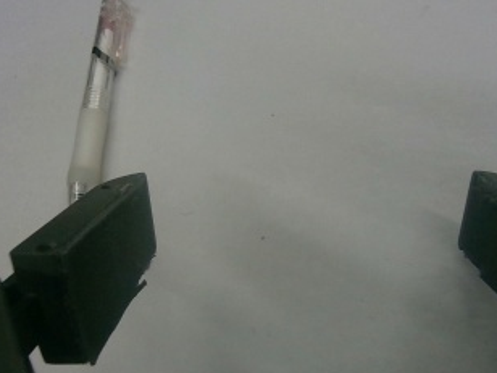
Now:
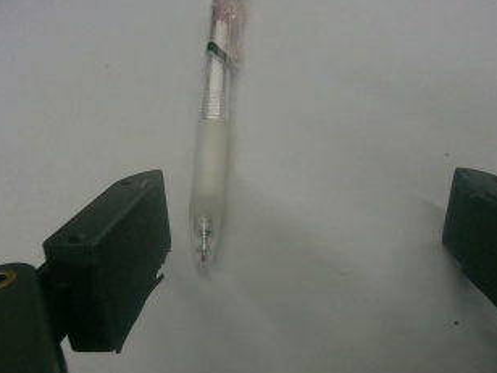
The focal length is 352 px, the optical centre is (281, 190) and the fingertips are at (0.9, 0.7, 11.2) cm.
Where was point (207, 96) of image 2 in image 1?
[89, 90]
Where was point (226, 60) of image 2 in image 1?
[109, 62]
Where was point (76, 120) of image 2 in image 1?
out of view
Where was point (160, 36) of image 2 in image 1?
[60, 47]
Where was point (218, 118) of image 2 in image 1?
[98, 108]
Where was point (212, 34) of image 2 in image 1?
[96, 40]
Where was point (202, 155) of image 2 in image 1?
[81, 138]
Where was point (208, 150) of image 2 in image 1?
[86, 133]
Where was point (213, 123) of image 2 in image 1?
[93, 112]
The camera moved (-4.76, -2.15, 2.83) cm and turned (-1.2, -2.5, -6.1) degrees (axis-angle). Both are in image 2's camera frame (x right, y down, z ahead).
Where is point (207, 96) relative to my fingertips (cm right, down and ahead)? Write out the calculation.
Match in image 1: (89, 90)
Lens distortion: small
With the camera's turn undone = (89, 90) rotated by (1.2, 2.5, 6.1) degrees = (119, 65)
Parallax in x = 119 - 207 = -88 px
Pixels from centre = 119 - 281 = -162 px
Depth = (focal length × move right - pixels from centre × move ahead) / parallax = (352 × (-4.76) - (-162) × 2.83) / (-88) = (-1675.52 - (-458.46)) / (-88) = -1217.06 / (-88) = 13.8 cm
Right of the camera = (x - centre x) × depth / focal length = (207 - 281) × 13.8 / 352 = -2.9 cm
Down from the camera = (y - centre y) × depth / focal length = (96 - 190) × 13.8 / 352 = -3.7 cm
From the fingertips = (right, down, depth) - fingertips = (-2.9, -3.7, 13.8) - (0.9, 0.7, 11.2) = (-3.8, -4.4, 2.6) cm
Would closing now pinch that exact spot? no
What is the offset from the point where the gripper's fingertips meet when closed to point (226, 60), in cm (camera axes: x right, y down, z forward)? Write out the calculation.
Match in image 1: (109, 62)
Lens distortion: small
With the camera's turn undone = (109, 62) rotated by (1.2, 2.5, 6.1) degrees = (141, 40)
Parallax in x = 141 - 226 = -85 px
Pixels from centre = 141 - 281 = -140 px
Depth = (focal length × move right - pixels from centre × move ahead) / parallax = (352 × (-4.76) - (-140) × 2.83) / (-85) = (-1675.52 - (-396.2)) / (-85) = -1279.32 / (-85) = 15.1 cm
Right of the camera = (x - centre x) × depth / focal length = (226 - 281) × 15.1 / 352 = -2.4 cm
Down from the camera = (y - centre y) × depth / focal length = (60 - 190) × 15.1 / 352 = -5.6 cm
From the fingertips = (right, down, depth) - fingertips = (-2.4, -5.6, 15.1) - (0.9, 0.7, 11.2) = (-3.3, -6.3, 3.9) cm
Would closing now pinch that exact spot? no
